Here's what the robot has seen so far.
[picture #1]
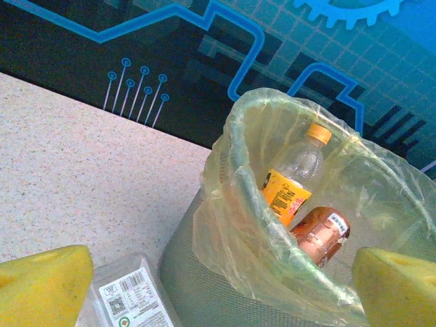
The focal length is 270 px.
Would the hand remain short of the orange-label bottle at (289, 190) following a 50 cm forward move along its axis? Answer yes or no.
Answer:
No
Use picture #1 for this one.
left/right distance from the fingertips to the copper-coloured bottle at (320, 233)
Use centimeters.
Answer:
12.1 cm right
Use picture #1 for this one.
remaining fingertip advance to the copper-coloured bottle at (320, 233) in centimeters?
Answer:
~18.3 cm
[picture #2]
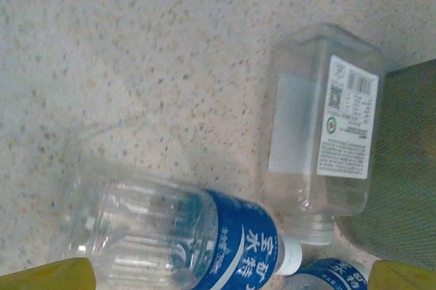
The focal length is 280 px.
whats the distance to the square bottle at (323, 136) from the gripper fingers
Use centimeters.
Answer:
~13.9 cm
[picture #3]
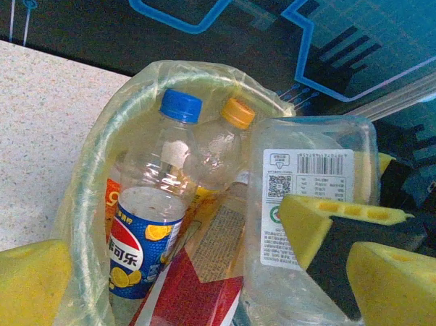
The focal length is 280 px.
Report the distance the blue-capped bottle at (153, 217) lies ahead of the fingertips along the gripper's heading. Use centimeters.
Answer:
~10.4 cm
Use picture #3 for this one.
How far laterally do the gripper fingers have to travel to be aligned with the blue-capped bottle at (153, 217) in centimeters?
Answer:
4.2 cm left
